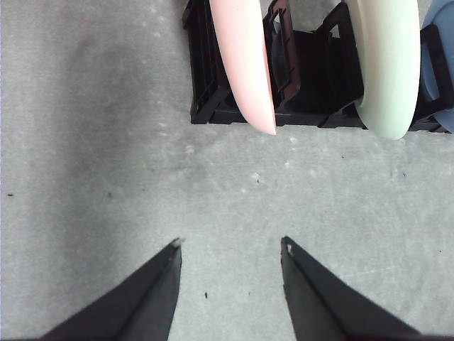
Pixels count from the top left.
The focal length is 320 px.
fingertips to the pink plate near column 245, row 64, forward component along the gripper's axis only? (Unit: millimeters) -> 125
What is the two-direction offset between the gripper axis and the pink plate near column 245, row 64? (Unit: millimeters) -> 8 right, 62 up
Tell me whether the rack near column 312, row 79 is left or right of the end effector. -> right
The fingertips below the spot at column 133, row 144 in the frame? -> yes
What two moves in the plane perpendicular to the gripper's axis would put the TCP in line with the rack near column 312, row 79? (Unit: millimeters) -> 94 right, 39 up
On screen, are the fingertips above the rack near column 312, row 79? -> no
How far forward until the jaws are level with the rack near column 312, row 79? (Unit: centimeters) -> 29
